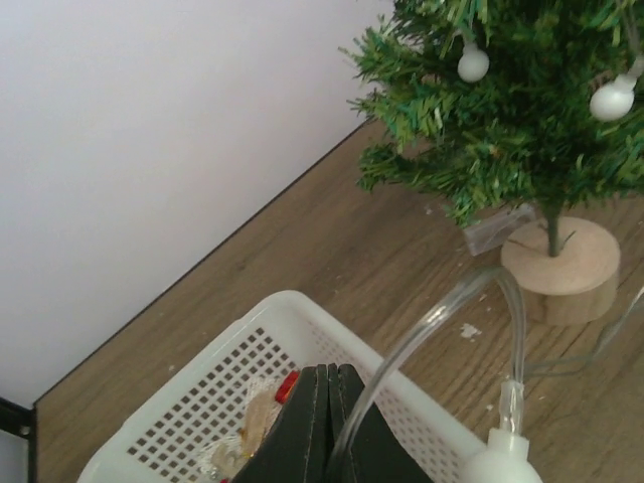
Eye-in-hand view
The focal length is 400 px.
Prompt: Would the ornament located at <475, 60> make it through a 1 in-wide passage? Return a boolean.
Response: true

